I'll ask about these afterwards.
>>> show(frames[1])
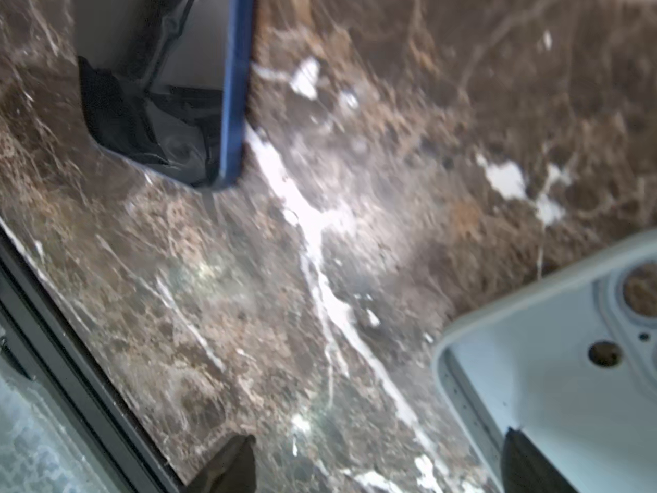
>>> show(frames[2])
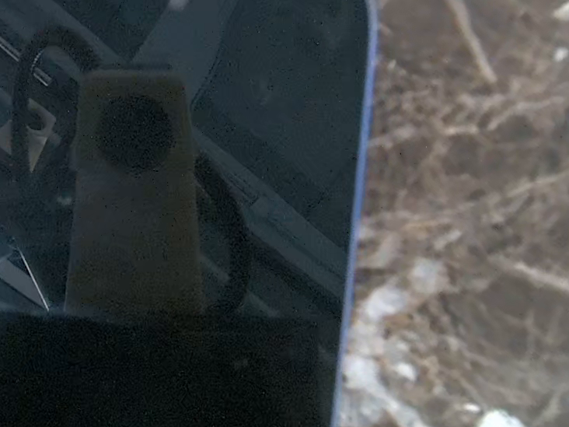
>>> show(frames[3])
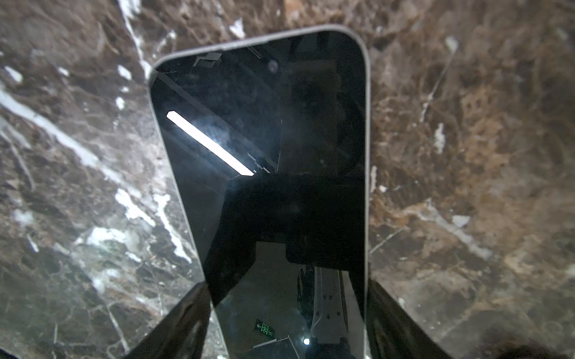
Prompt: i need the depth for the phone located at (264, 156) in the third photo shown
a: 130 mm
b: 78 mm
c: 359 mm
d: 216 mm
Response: b: 78 mm

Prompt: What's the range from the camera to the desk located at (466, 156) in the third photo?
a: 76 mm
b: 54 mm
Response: a: 76 mm

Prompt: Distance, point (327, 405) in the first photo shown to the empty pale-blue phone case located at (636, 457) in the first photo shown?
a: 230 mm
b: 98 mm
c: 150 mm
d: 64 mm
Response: b: 98 mm

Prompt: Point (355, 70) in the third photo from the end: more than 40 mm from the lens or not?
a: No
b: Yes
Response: b: Yes

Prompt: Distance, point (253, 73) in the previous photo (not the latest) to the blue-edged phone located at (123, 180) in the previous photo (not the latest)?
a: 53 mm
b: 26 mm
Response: b: 26 mm

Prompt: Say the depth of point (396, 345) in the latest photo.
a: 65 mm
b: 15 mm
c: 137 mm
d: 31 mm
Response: a: 65 mm

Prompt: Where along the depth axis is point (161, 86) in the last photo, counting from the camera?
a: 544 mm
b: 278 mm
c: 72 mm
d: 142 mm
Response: c: 72 mm

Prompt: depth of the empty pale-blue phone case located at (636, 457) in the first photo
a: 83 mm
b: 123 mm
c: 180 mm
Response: a: 83 mm

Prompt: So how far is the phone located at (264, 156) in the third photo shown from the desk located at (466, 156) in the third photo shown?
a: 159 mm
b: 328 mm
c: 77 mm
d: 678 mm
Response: c: 77 mm

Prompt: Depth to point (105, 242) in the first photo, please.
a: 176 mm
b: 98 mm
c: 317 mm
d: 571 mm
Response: a: 176 mm

